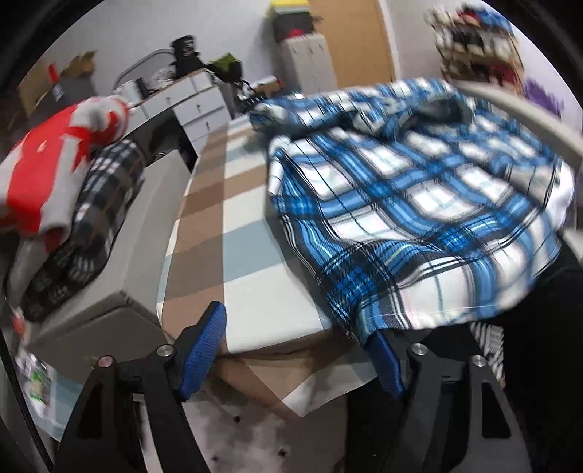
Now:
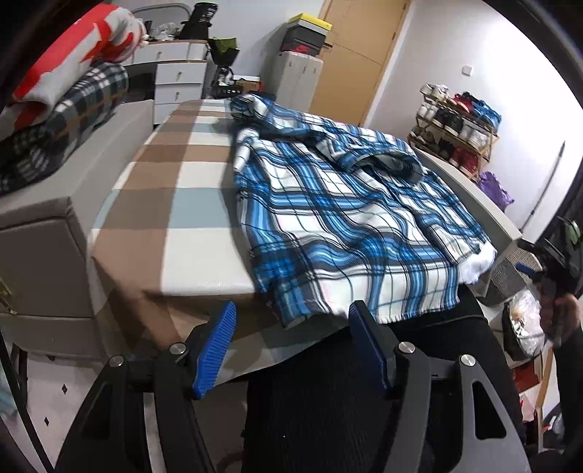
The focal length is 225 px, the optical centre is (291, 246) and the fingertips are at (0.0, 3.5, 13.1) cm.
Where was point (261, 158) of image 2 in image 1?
[298, 165]
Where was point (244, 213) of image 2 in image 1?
[293, 239]
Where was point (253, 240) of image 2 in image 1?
[314, 264]
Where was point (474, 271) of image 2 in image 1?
[560, 208]
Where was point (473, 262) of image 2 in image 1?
[557, 199]
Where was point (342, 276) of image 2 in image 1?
[425, 277]
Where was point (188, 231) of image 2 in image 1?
[243, 280]
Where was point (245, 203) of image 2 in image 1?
[290, 228]
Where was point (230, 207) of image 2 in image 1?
[279, 237]
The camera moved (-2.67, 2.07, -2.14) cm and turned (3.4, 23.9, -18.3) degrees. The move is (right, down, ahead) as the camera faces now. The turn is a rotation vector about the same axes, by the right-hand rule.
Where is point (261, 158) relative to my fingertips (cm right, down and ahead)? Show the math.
In image 1: (298, 165)
Lens distortion: too large to triangulate
Estimated depth ≈ 25.0 cm
Right of the camera ≈ -3.5 cm
Down from the camera ≈ -10.5 cm
From the fingertips = (right, down, depth) − fingertips = (-3.5, -10.5, 25.0) − (0.0, 3.5, 13.1) = (-3.5, -14.0, 11.9) cm
Between the fingers? no
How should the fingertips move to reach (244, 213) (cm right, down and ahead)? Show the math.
In image 1: (293, 239)
Lens distortion: small
With the camera's turn undone = (293, 239) rotated by (-3.4, -23.9, 18.3) degrees = (196, 237)
Disparity in x = 196 − 244 = -48 px
Pixels from centre = 196 − 291 = -95 px
Depth = (focal length × move right − pixels from centre × move ahead) / disparity = (225 × (-2.67) − (-95) × (-2.14)) / (-48) = (-600.75 − 203.3) / (-48) = -804.05 / (-48) = 16.8 cm
Right of the camera = (x − centre x) × depth / focal length = (244 − 291) × 16.8 / 225 = -3.5 cm
Down from the camera = (y − centre y) × depth / focal length = (213 − 246) × 16.8 / 225 = -2.5 cm
From the fingertips = (right, down, depth) − fingertips = (-3.5, -2.5, 16.8) − (0.0, 3.5, 13.1) = (-3.5, -6.0, 3.7) cm
Between the fingers? no
